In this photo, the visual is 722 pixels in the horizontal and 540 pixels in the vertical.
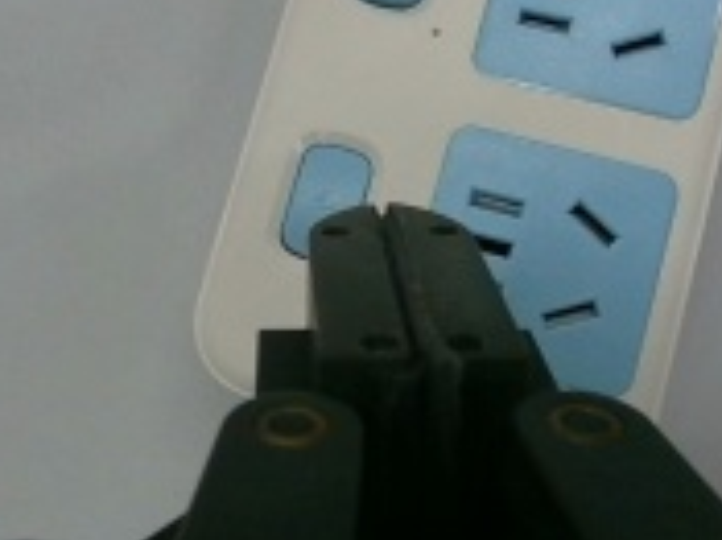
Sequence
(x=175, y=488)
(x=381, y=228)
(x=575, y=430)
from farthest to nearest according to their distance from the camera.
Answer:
1. (x=175, y=488)
2. (x=381, y=228)
3. (x=575, y=430)

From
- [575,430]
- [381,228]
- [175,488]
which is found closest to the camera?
[575,430]

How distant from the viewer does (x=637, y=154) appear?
0.134m

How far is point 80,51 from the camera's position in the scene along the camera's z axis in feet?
0.584

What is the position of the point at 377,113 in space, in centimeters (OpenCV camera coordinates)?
(0.2, -2.5, 13.9)

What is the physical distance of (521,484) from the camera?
73 millimetres

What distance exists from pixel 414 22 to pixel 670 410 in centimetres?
8.0

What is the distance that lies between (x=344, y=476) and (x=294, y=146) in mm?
81

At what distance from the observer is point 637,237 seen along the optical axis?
133 millimetres

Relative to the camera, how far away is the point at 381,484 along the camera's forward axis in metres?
0.081

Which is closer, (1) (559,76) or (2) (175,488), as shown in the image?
(1) (559,76)

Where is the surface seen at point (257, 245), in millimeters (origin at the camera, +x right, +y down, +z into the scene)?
(-16, -4, 140)

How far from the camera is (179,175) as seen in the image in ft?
0.567

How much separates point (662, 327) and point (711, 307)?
34mm

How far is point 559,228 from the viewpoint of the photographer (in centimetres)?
13.4

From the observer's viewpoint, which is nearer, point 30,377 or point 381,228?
point 381,228

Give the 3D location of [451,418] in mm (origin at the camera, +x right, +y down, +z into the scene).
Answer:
(8, 13, 80)

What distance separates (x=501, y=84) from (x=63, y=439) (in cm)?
10.4

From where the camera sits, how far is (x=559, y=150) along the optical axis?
0.135m

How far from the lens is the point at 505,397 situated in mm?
81

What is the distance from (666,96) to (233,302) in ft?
0.238

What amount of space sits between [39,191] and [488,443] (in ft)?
0.411

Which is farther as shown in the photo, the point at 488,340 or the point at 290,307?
the point at 290,307
